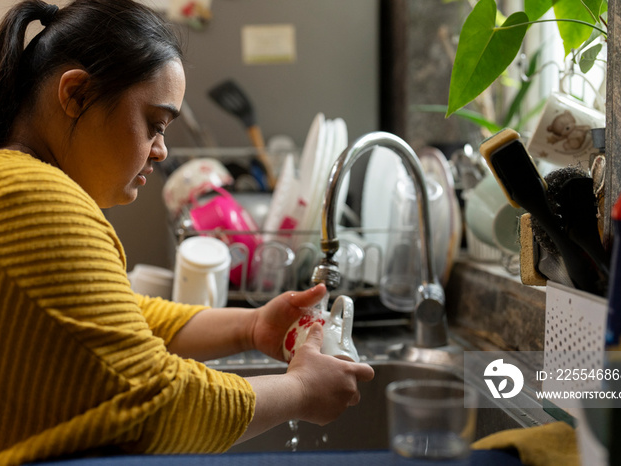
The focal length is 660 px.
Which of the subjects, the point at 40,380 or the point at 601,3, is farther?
the point at 601,3

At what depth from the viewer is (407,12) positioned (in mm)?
1699

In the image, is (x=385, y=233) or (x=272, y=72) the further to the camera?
(x=272, y=72)

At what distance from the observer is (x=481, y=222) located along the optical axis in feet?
3.65

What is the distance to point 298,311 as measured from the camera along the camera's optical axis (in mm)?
921

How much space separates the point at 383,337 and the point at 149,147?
669 millimetres

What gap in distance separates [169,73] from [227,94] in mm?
997

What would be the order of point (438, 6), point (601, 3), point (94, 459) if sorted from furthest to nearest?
point (438, 6) > point (601, 3) > point (94, 459)

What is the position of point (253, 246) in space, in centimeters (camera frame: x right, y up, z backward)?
(-11, -3, -132)

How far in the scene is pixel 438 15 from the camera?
169 centimetres

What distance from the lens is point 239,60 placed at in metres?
1.82

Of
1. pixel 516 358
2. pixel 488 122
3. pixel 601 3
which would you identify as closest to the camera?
pixel 601 3

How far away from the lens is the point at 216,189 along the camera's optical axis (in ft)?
4.63

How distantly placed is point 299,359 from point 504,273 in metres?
0.54

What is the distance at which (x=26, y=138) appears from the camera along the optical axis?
0.78 m

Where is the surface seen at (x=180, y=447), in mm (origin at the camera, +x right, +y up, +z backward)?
(-123, -203, -625)

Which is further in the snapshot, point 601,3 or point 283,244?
point 283,244

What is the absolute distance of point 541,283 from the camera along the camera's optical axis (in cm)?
73

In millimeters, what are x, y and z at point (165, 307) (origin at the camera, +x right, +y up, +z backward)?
(-221, -114, -1006)

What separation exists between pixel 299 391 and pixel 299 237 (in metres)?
0.57

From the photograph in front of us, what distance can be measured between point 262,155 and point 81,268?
3.83 ft

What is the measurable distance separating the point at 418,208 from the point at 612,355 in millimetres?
607

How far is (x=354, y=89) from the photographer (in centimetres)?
188
